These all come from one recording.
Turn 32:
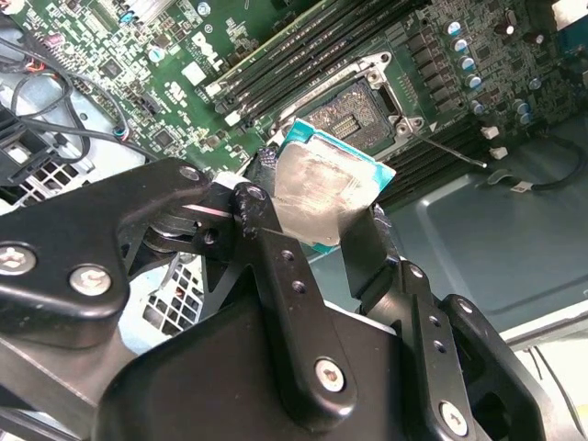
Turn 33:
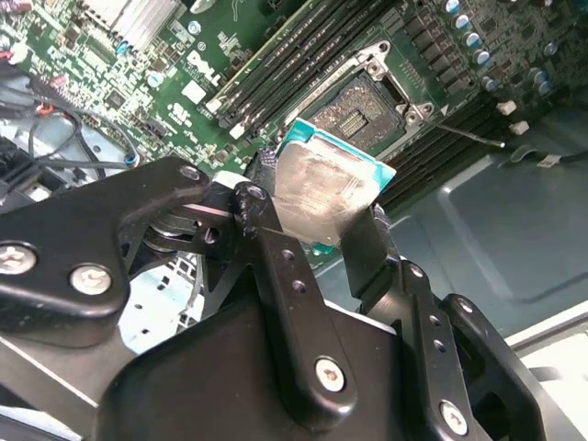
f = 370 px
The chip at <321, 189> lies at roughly 0.144 m from the camera.
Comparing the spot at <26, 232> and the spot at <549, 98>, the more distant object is the spot at <549, 98>.
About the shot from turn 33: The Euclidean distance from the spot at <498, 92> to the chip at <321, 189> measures 0.177 m.
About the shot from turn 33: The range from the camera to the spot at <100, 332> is 0.059 m.
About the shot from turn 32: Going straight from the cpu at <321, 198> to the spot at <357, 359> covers 0.079 m.
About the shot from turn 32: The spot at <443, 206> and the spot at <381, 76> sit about 0.117 m from each other.
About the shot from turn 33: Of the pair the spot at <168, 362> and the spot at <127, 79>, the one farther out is the spot at <127, 79>.
